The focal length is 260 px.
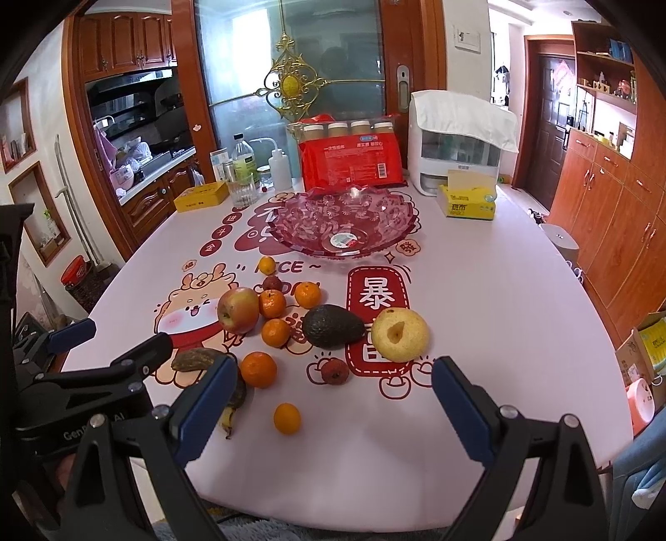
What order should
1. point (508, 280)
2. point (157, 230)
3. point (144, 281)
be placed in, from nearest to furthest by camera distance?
point (508, 280) → point (144, 281) → point (157, 230)

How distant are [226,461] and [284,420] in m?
0.095

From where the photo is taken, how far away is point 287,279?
1.444 ft

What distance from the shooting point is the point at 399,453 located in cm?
22.8

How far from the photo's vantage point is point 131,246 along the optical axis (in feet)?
3.698

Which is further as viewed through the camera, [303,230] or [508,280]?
[303,230]

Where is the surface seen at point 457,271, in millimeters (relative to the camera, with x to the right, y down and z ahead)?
(224, -28, 423)

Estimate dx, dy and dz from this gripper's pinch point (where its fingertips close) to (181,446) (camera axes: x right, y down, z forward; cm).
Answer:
(-5.0, 1.5, -7.1)

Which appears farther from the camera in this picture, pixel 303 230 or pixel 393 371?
pixel 303 230

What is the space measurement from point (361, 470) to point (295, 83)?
0.927 meters

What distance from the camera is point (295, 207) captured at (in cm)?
52.3

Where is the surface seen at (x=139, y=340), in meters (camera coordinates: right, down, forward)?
(-0.355, 0.098, 0.357)

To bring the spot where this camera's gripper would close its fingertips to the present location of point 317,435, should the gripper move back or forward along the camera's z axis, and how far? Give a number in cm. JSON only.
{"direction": "forward", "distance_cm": 12.3}

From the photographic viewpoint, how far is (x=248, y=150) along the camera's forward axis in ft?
2.272

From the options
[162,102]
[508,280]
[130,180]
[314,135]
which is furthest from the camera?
[162,102]

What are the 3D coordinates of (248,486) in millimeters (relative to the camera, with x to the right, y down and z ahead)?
(-95, 223, 206)

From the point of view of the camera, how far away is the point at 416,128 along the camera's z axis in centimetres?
52.4

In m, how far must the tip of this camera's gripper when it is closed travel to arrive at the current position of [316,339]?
0.183

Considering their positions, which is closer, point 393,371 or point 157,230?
point 393,371

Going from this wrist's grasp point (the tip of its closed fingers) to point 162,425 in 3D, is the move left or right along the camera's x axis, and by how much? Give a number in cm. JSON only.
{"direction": "left", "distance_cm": 5.8}

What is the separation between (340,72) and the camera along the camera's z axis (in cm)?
57.4

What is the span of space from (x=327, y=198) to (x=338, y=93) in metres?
0.410

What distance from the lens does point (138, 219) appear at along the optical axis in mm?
1207

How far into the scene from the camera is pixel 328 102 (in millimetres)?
650

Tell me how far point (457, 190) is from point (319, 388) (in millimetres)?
545

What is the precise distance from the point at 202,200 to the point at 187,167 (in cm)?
137.9

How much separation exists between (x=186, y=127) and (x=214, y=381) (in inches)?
94.33
